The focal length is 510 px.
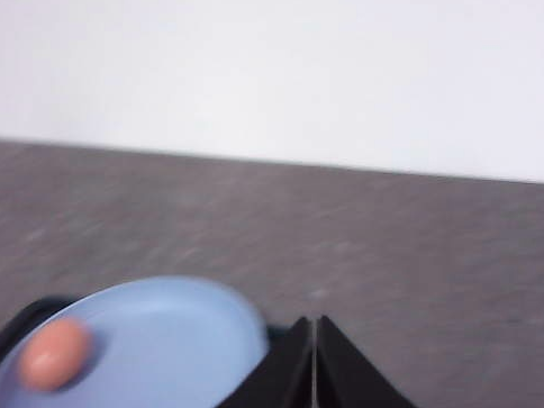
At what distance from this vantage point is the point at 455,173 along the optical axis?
0.728 metres

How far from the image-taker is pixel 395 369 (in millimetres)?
430

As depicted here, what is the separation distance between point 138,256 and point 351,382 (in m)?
0.517

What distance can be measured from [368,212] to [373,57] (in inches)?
8.18

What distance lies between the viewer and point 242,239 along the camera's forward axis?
60.2 centimetres

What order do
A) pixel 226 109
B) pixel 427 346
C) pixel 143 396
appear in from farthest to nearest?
pixel 226 109, pixel 427 346, pixel 143 396

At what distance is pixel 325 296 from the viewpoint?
51.3cm

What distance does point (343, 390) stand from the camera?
85mm

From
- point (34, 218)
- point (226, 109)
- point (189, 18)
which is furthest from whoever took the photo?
point (226, 109)

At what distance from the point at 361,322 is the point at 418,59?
1.210 ft

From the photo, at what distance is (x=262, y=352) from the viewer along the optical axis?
0.404 meters

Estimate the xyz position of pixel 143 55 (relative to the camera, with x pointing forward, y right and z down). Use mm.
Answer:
(734, -179, -208)

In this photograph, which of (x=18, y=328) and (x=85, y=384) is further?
(x=18, y=328)

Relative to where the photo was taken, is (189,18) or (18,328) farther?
(189,18)

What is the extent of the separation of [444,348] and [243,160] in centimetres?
43.8

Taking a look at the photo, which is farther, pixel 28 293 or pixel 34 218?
pixel 34 218

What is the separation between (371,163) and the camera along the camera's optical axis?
29.51 inches

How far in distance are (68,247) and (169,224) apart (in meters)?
0.113

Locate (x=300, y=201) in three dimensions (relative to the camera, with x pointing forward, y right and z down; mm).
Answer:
(676, 38, -3)

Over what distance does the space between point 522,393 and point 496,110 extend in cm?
40.0

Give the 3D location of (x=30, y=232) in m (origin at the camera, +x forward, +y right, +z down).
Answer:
(0.624, -0.282, 0.033)

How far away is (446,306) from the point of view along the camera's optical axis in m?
0.495

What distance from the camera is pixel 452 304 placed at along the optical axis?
49.8 centimetres
